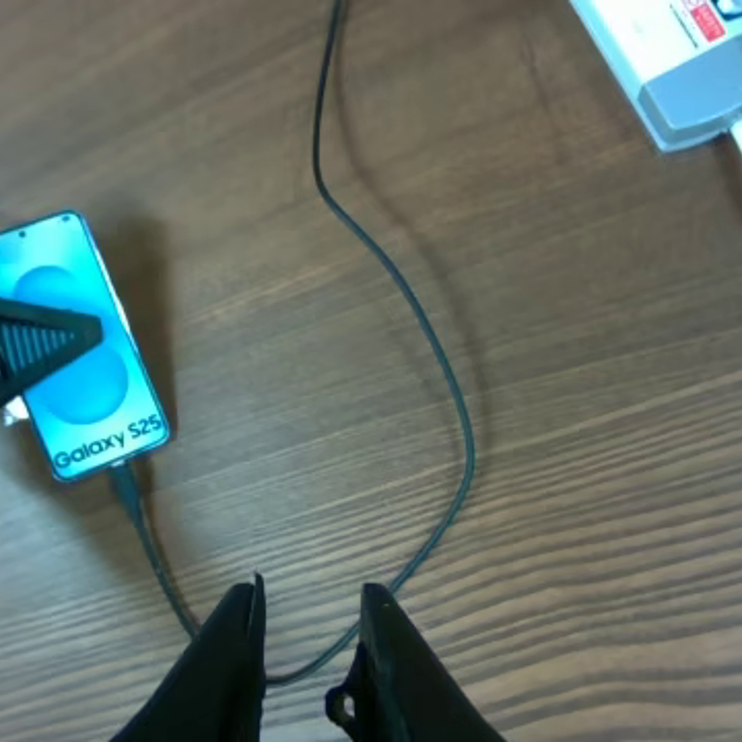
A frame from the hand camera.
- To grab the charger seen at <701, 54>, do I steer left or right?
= right
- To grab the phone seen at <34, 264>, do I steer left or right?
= left
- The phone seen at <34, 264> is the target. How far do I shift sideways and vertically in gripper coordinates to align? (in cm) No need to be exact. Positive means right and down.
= -16, 3
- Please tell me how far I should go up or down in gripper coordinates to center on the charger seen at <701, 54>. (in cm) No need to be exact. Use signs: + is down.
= -8
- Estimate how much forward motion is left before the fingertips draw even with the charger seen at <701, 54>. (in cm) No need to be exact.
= 27
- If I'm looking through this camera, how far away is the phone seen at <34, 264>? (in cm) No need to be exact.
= 39
